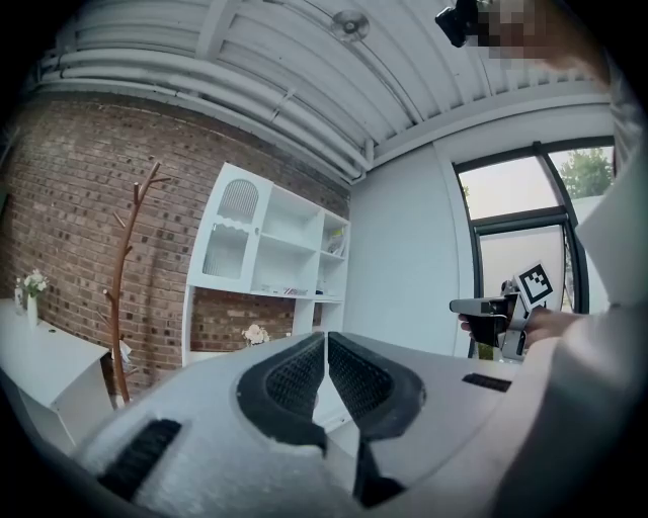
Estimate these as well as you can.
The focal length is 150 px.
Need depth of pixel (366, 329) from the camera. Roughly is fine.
127 cm
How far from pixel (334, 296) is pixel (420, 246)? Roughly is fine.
78 cm
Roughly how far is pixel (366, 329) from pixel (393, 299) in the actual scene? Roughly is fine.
37 cm
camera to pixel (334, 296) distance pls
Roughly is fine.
110 cm
